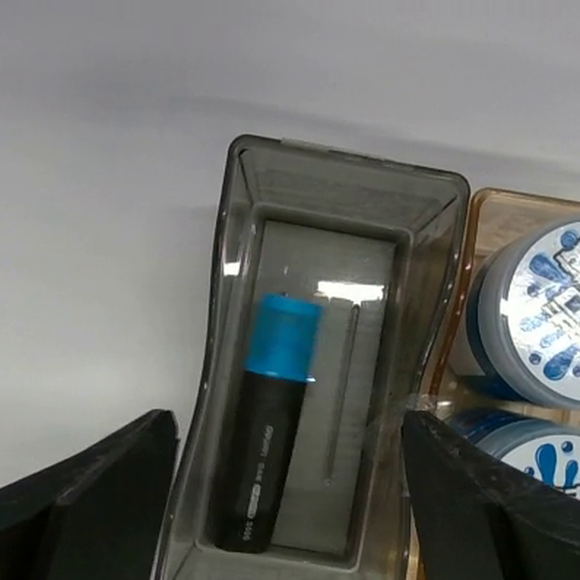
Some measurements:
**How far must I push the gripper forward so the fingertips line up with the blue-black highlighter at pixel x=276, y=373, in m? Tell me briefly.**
0.055 m ahead.

